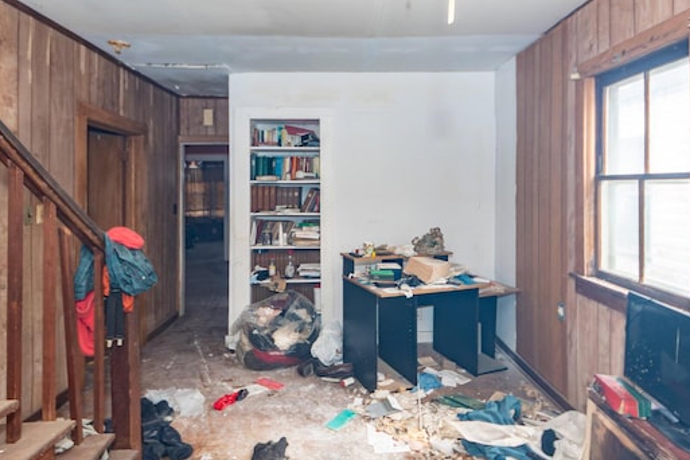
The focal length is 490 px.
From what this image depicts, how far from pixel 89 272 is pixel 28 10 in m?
1.76

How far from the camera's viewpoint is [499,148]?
4249 mm

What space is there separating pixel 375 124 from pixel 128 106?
2.10 metres

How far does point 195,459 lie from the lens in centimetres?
254

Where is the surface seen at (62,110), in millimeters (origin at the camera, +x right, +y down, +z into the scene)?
(-1823, -770, 3244)

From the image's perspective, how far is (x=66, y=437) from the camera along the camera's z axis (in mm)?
2010

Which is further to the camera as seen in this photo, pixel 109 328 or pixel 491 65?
pixel 491 65

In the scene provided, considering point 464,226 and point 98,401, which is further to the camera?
point 464,226

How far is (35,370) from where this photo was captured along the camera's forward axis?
2939 mm

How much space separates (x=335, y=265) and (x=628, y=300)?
9.04 ft

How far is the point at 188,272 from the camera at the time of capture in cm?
895

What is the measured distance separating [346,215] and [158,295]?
2022 mm

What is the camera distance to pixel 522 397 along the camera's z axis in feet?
10.5

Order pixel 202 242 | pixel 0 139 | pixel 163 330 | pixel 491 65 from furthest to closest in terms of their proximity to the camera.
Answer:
pixel 202 242
pixel 163 330
pixel 491 65
pixel 0 139

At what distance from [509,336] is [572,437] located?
5.03 ft

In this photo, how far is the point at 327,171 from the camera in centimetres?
440

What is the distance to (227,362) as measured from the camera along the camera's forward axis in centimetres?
404

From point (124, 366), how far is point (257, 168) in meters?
2.55

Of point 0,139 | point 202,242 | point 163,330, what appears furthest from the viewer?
point 202,242

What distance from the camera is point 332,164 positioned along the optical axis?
14.4 feet

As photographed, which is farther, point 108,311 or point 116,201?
point 116,201

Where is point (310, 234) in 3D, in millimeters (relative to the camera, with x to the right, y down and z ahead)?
(-316, 43, 4510)

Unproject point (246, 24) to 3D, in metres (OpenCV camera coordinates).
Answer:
(-0.62, -1.30, 3.14)
